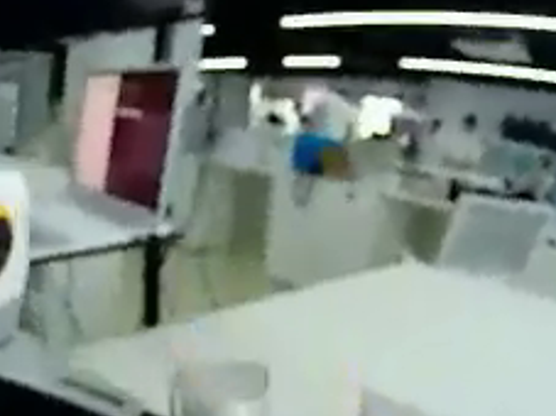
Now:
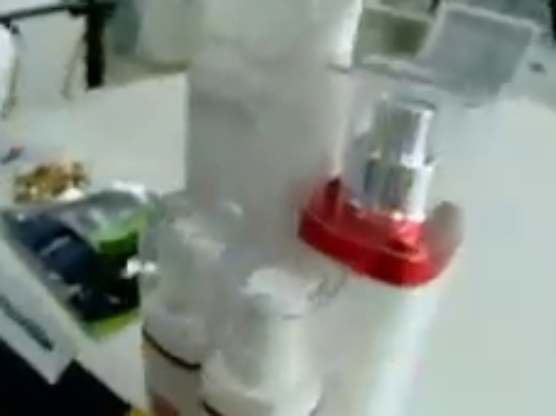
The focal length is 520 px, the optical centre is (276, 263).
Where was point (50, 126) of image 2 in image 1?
[133, 367]
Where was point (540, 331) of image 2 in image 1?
out of view
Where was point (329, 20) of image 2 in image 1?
out of view
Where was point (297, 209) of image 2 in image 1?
out of view
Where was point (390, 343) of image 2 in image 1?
out of view
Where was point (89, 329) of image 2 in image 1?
out of view
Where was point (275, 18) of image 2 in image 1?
out of view
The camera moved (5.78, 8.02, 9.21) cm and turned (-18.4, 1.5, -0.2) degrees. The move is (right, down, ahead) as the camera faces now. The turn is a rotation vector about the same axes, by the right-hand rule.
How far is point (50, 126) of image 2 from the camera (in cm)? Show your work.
Match in image 1: (133, 367)
Lens distortion: too large to triangulate
Estimated depth ~ 51.5 cm
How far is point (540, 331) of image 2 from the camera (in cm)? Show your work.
Match in image 1: out of view, so can't triangulate
Estimated depth ~ 30.9 cm
